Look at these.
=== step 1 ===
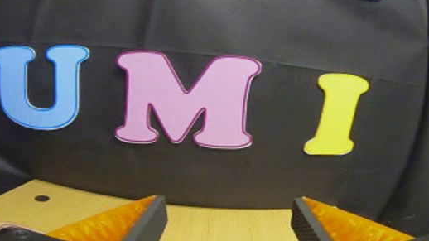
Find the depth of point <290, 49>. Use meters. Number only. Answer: 0.656
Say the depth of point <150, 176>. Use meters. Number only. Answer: 0.749
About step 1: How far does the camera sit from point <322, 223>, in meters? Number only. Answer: 0.106
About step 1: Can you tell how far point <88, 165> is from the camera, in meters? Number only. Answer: 0.740
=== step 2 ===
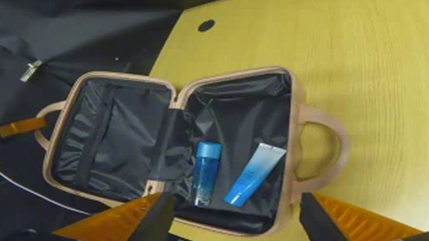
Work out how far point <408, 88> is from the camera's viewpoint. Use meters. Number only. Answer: 0.297
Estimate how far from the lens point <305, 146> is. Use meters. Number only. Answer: 0.369
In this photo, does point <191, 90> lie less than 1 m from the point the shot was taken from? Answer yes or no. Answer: yes
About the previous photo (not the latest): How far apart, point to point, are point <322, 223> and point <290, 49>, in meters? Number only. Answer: 0.639
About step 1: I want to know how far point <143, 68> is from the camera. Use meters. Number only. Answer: 0.655
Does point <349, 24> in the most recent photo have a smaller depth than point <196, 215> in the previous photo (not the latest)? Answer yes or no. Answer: yes
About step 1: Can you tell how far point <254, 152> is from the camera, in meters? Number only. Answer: 0.730
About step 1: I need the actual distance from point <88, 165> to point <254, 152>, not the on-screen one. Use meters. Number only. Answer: 0.538
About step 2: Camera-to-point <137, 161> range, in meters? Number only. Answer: 0.504
